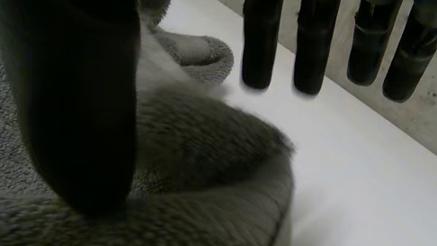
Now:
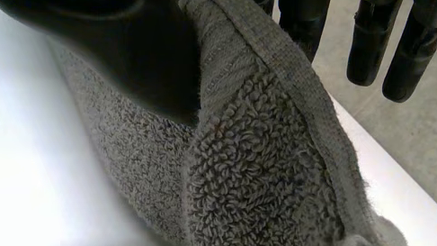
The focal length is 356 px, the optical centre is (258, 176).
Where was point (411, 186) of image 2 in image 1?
[384, 125]
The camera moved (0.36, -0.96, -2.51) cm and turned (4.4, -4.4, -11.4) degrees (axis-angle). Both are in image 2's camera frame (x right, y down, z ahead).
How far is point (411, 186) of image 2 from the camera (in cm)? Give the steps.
In image 1: (384, 125)
Lens distortion: small
Corrected for the turn = (384, 125) rotated by (-4.4, 4.4, 11.4) degrees = (420, 181)
Parallax in x = 420 - 411 = 9 px, too small to triangulate
Depth by eye ≈ 61.2 cm
